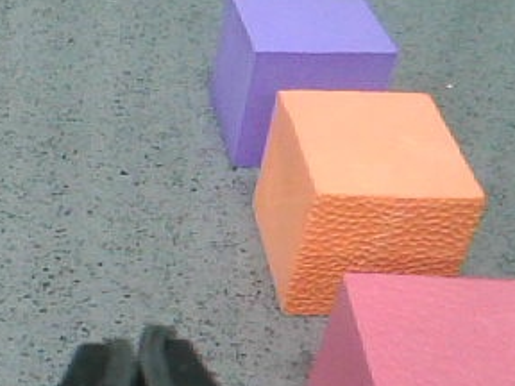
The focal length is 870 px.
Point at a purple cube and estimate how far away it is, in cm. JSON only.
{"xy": [292, 34], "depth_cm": 36.7}
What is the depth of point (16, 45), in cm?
45.9
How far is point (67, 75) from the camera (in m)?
0.440
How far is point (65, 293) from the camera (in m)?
0.324
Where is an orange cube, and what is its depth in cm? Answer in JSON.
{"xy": [367, 183], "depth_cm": 29.3}
